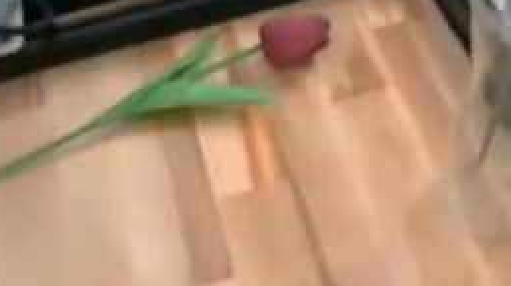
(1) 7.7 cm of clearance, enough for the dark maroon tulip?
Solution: yes
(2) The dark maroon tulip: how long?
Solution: 4.7 cm
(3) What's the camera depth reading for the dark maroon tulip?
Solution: 42.9 cm
